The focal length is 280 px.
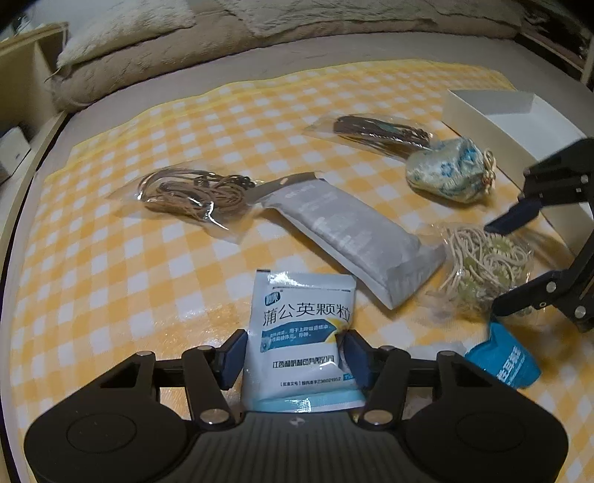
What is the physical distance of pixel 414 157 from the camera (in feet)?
0.816

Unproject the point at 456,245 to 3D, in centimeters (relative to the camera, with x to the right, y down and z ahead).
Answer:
(11.7, -1.9, 17.9)

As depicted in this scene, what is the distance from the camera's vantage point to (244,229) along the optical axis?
22.1 cm

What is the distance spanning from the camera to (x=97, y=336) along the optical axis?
0.167 meters

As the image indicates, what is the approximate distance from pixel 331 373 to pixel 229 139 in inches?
11.23

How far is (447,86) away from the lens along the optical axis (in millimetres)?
372

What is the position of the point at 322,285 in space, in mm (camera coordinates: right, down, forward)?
(15, 9, 165)

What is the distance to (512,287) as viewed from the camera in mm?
155

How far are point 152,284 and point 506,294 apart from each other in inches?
9.95

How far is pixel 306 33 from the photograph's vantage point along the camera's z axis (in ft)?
1.787

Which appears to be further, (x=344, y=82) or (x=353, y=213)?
(x=344, y=82)

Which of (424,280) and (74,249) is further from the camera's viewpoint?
(74,249)

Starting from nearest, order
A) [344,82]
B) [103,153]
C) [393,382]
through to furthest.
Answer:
1. [393,382]
2. [103,153]
3. [344,82]

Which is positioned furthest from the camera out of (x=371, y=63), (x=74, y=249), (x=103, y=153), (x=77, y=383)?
(x=371, y=63)

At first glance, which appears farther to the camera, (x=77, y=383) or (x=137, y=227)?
(x=137, y=227)

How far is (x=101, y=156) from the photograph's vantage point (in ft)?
0.990

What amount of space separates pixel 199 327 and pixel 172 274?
0.172 ft

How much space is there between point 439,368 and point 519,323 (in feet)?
0.497

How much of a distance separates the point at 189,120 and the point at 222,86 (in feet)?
0.370

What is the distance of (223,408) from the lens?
0.211ft

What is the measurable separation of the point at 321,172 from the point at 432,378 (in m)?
0.223

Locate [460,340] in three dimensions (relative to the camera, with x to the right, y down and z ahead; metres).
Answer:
(0.114, 0.049, 0.165)

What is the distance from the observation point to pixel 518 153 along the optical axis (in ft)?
0.696
